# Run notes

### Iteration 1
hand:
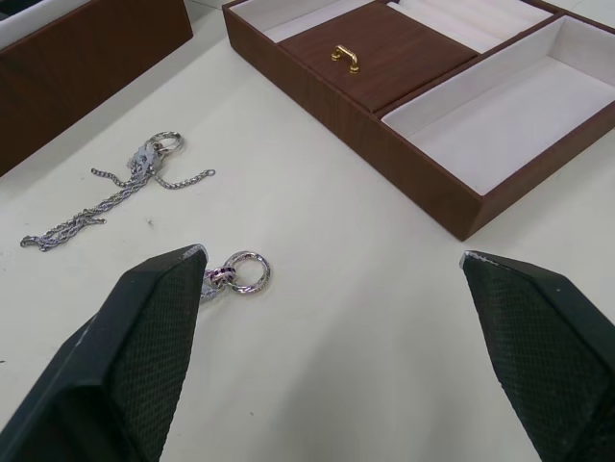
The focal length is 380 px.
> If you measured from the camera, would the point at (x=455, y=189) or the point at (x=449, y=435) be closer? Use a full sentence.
Weighing the point at (x=455, y=189) against the point at (x=449, y=435) for camera distance, the nearer is the point at (x=449, y=435).
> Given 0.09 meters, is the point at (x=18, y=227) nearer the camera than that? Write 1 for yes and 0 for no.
0

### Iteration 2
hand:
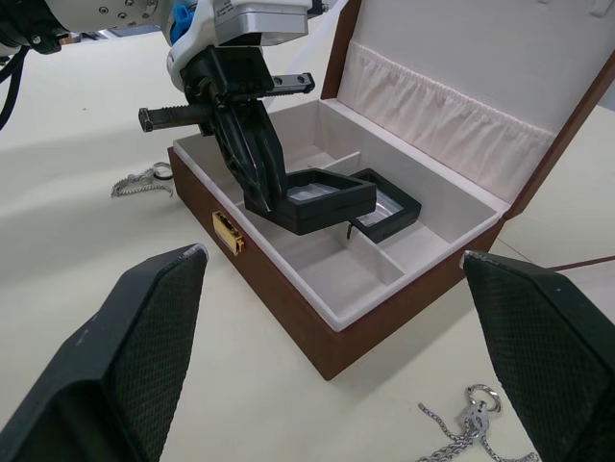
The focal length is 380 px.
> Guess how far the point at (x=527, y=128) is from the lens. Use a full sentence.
Looking through the camera, the point at (x=527, y=128) is about 0.266 meters away.
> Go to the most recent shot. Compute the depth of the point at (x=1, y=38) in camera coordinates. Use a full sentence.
The distance from the camera to the point at (x=1, y=38) is 0.254 meters.
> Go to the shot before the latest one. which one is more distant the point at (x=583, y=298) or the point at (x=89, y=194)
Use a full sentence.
When the point at (x=583, y=298) and the point at (x=89, y=194) are compared by camera distance, the farther is the point at (x=89, y=194).
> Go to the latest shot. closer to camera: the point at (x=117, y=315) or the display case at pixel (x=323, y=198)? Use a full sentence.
Checking the point at (x=117, y=315) against the display case at pixel (x=323, y=198), the one with less depth is the point at (x=117, y=315).
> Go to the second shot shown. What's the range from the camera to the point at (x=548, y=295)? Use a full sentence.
The point at (x=548, y=295) has a depth from the camera of 0.070 meters.
